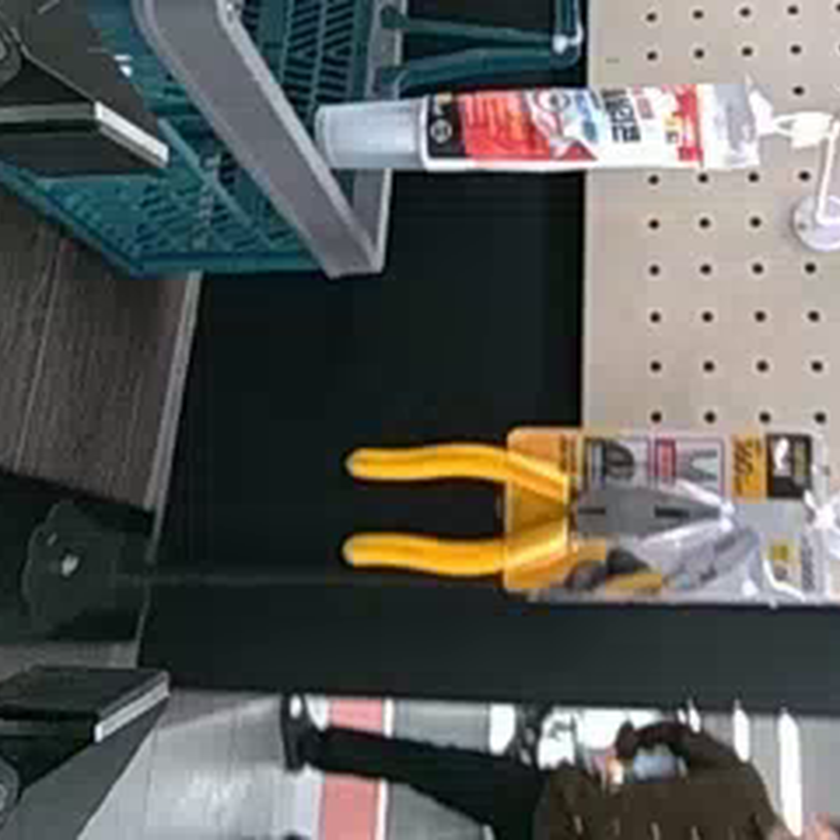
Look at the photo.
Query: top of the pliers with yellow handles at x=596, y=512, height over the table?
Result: 30.5 cm
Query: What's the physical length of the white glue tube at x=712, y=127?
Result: 22.0 cm
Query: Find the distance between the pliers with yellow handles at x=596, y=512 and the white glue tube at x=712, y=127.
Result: 18.8 cm
